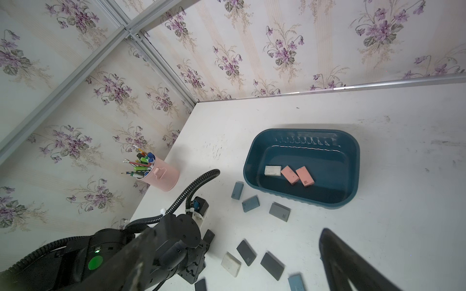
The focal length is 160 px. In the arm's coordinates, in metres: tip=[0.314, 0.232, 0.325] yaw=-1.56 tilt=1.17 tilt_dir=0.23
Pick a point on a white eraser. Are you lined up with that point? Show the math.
White eraser: pixel (272, 170)
Going straight down, the gripper lands at: (310, 267)
Error right in the image ≈ -0.044 m
Error up in the image ≈ 0.204 m
Image right, in the arm's axes = (cos(yaw), sin(yaw)) = (cos(-1.56), sin(-1.56)) = (0.011, -1.000)
Image up, in the arm's axes = (-sin(yaw), cos(yaw)) = (1.000, 0.011)
Move = error right × image right + error up × image up = -0.044 × (0.011, -1.000) + 0.204 × (1.000, 0.011) = (0.204, 0.046) m
Target = tip + move = (0.314, 0.232) + (0.204, 0.046) = (0.518, 0.278) m
Distance to move = √(0.204² + 0.046²) = 0.209 m
Lined up (within 0.02 m)? 0.209 ≥ 0.02, so no
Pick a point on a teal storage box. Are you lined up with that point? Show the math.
Teal storage box: pixel (315, 156)
Going straight down, the gripper lands at: (310, 267)
Error right in the image ≈ 0.068 m
Error up in the image ≈ 0.219 m
Image right, in the arm's axes = (cos(yaw), sin(yaw)) = (cos(-1.56), sin(-1.56)) = (0.011, -1.000)
Image up, in the arm's axes = (-sin(yaw), cos(yaw)) = (1.000, 0.011)
Move = error right × image right + error up × image up = 0.068 × (0.011, -1.000) + 0.219 × (1.000, 0.011) = (0.220, -0.066) m
Target = tip + move = (0.314, 0.232) + (0.220, -0.066) = (0.534, 0.166) m
Distance to move = √(0.220² + (-0.066)²) = 0.230 m
Lined up (within 0.02 m)? 0.230 ≥ 0.02, so no
